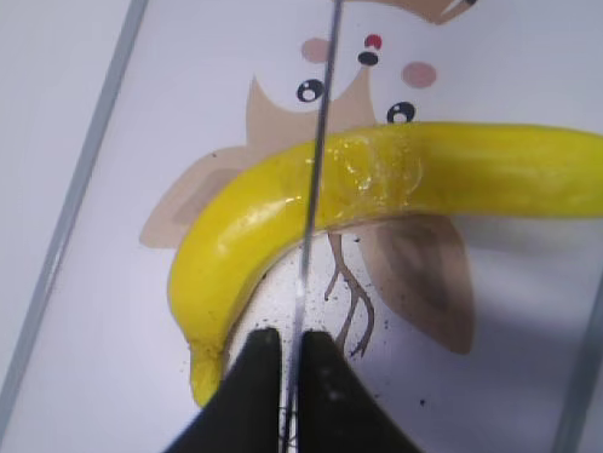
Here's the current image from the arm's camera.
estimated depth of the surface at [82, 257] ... 26 cm
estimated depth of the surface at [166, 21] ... 26 cm
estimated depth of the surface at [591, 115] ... 23 cm
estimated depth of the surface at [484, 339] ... 23 cm
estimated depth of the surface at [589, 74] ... 23 cm
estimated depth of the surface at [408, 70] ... 24 cm
